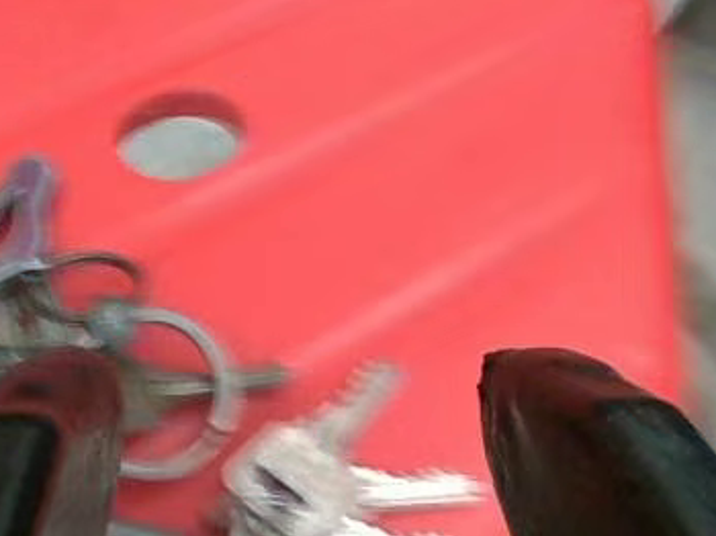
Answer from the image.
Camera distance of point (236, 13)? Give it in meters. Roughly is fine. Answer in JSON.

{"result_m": 0.22}

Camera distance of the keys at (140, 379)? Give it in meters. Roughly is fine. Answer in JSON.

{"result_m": 0.16}

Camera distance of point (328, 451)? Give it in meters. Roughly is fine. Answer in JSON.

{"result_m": 0.16}

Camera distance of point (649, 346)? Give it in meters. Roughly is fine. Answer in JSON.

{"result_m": 0.19}

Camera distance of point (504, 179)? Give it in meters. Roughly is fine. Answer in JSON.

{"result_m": 0.21}

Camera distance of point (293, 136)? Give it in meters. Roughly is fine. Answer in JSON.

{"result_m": 0.20}

